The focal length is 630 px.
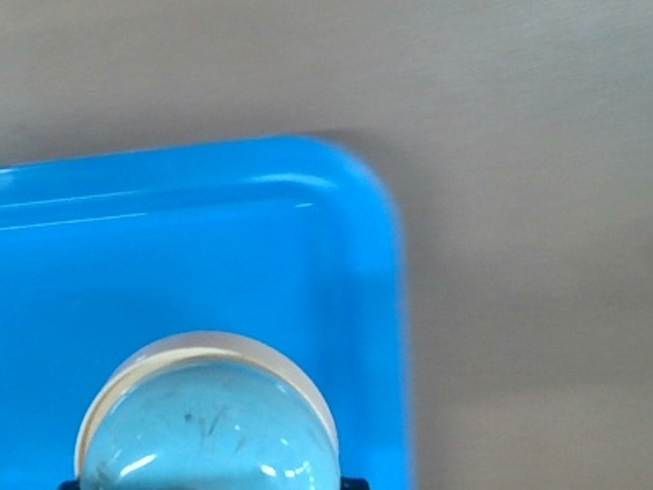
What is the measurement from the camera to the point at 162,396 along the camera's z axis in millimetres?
136

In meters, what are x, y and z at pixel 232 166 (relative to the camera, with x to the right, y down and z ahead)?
(-0.031, -0.025, 0.202)

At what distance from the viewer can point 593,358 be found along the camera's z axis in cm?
25.3

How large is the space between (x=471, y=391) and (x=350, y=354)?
0.057 meters

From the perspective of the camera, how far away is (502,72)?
228 millimetres

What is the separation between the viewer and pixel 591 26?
8.90 inches

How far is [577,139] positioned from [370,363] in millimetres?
108

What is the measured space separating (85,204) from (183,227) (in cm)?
3.7

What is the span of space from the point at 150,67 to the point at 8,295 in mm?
106

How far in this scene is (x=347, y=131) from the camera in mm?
230

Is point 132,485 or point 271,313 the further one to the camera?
point 271,313

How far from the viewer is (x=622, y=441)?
262 millimetres

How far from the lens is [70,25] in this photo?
8.59 inches

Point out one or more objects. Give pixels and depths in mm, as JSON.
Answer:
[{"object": "blue bell", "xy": [209, 471], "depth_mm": 127}]

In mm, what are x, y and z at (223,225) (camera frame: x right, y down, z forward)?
(-39, -7, 234)

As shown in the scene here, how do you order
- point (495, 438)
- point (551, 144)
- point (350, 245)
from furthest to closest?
point (495, 438) > point (551, 144) > point (350, 245)

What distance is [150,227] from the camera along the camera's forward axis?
0.233 metres

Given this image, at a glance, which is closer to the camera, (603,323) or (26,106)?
(26,106)
